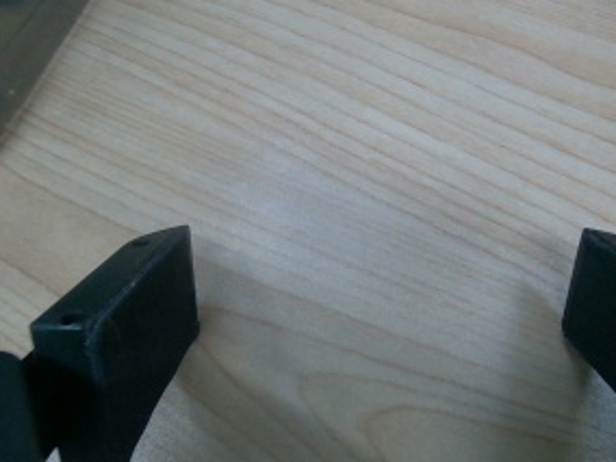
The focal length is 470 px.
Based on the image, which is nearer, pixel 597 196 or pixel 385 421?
pixel 385 421

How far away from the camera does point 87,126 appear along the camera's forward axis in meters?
0.13

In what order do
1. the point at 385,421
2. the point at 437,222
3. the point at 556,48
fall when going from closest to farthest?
the point at 385,421 < the point at 437,222 < the point at 556,48

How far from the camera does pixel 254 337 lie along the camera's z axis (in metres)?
0.10

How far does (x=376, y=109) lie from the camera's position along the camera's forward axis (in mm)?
129

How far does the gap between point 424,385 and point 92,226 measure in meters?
0.09

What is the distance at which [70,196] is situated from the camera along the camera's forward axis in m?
0.12

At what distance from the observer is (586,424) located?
89mm

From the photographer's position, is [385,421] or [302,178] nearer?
[385,421]

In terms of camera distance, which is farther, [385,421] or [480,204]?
[480,204]

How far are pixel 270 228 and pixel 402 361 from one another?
0.141ft

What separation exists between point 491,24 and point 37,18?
0.14m

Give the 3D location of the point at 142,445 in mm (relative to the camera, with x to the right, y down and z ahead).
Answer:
(-32, 42, 93)

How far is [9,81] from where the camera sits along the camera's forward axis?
0.459 feet

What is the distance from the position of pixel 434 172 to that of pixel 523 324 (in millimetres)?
42

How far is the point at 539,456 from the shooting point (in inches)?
3.41

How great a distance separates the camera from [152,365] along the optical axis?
0.244 ft

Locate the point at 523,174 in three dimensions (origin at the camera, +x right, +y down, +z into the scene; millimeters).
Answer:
(55, -14, 117)

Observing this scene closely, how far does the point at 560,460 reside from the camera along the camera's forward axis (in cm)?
8.6

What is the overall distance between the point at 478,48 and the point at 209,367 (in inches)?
4.58

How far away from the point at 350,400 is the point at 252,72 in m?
0.09

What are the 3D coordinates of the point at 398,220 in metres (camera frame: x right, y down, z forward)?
(0.022, -0.003, 0.113)

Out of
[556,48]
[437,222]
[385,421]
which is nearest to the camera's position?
[385,421]
